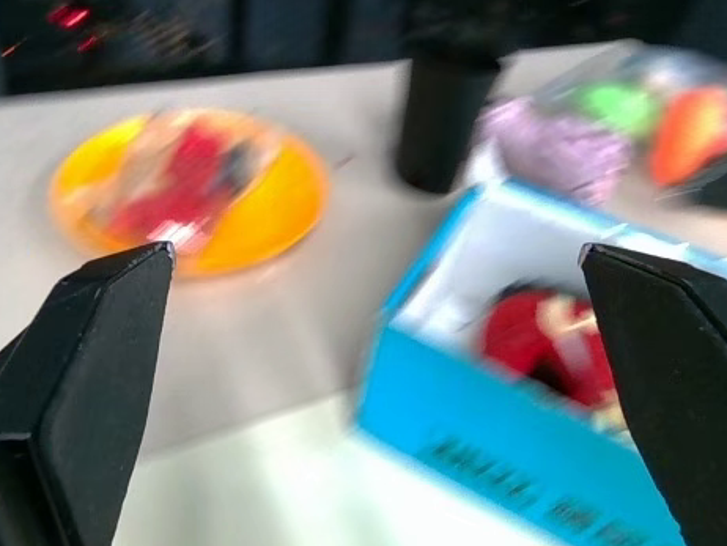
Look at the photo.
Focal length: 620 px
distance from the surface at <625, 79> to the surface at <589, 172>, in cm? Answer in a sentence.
Measured in 3D, the distance from the surface at <625, 79> to the surface at <589, 172> is 17.1 cm.

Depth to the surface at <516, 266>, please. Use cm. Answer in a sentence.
The camera is separated from the surface at <516, 266> by 33.9 cm.

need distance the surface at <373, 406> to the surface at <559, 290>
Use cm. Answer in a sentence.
As the crow flies, the surface at <373, 406> to the surface at <559, 290> is 11.5 cm.

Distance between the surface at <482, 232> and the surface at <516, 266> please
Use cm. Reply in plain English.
Straight-line distance, the surface at <482, 232> to the surface at <516, 266>: 2.6 cm.

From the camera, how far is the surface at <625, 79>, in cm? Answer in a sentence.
Looking through the camera, the surface at <625, 79> is about 56.1 cm away.

